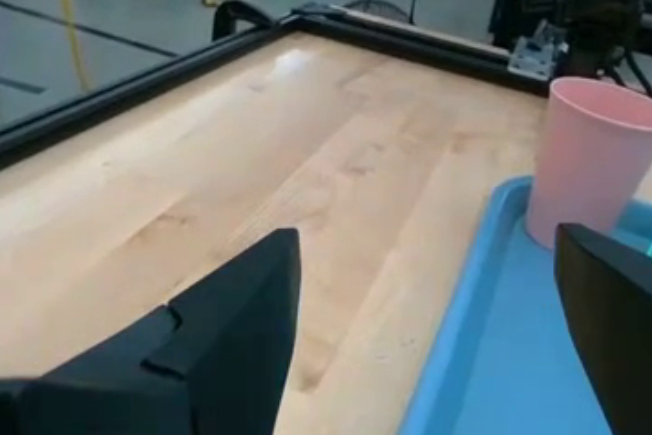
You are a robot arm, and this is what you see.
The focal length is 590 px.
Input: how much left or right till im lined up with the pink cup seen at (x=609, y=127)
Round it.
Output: 0.14m right
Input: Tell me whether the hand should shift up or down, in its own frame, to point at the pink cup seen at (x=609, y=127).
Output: down
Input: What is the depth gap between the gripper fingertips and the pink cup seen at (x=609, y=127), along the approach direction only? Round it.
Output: 0.26m
